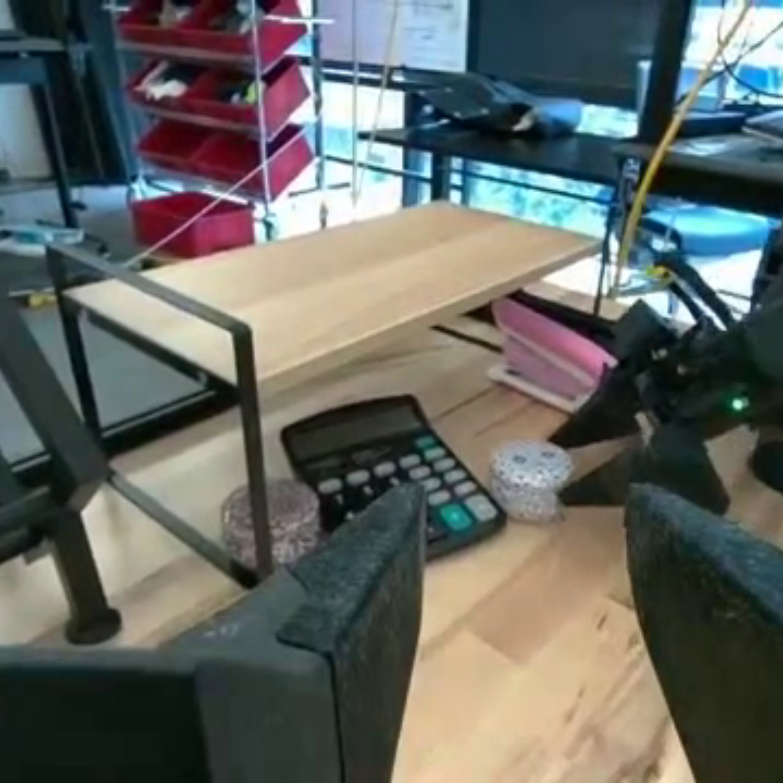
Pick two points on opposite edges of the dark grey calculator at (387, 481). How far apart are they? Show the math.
Real size ≈ 11.0 cm
Edges: (322, 515), (448, 450)
Size in the image = √((448 − 322)² + (515 − 450)²) = 142 px
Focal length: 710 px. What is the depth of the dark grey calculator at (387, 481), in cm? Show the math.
Depth = focal length × real size ÷ size in the image = 710 × 11.0 ÷ 142 = 55.0 cm
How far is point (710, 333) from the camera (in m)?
0.473
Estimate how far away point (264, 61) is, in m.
3.476
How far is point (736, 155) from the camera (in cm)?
115.1
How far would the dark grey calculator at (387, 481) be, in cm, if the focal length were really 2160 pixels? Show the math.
Depth = focal length × real size ÷ size in the image = 2160 × 11.0 ÷ 142 = 167.3 cm
